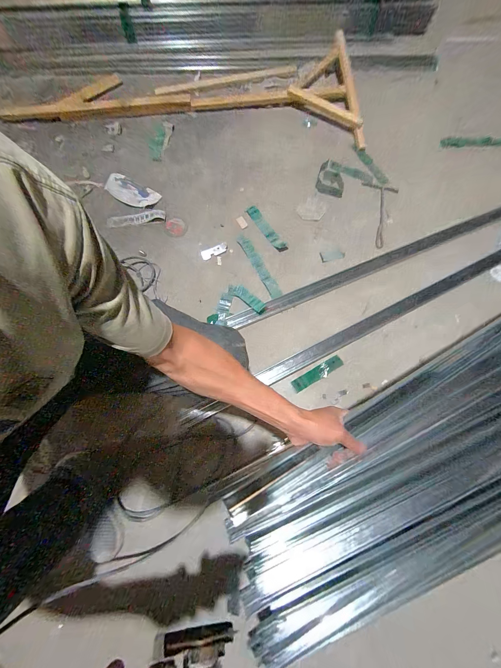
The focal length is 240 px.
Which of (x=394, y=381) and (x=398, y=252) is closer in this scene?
(x=394, y=381)

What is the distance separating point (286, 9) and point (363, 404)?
1.825 metres

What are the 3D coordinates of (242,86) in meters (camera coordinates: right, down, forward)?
(-0.036, -1.115, 1.079)

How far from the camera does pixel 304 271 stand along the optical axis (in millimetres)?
854

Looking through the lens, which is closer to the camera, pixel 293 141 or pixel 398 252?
pixel 398 252

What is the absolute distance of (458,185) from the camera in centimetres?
113.1

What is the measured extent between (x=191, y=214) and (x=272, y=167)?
0.429 meters

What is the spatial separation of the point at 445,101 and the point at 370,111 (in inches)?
12.25

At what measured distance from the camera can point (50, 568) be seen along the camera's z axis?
1.565 ft

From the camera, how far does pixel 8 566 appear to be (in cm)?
43.8

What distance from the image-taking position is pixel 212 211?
0.932 metres

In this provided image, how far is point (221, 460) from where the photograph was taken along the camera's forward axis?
0.702 m

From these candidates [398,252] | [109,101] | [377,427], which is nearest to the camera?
[377,427]

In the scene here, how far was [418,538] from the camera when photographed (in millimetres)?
607

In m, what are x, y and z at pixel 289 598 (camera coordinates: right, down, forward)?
(0.092, 0.624, 0.566)

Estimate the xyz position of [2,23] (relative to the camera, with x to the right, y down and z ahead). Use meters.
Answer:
(-1.010, -1.261, 0.975)

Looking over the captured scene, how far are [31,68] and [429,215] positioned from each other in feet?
6.380

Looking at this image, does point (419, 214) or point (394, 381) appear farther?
point (419, 214)

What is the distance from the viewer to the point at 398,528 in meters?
0.615

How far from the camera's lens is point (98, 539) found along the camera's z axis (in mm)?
614

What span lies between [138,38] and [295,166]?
0.948 m

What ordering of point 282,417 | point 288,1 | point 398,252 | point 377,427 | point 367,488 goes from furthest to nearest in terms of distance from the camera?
point 288,1, point 398,252, point 377,427, point 367,488, point 282,417

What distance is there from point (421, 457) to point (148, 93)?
172.4 centimetres
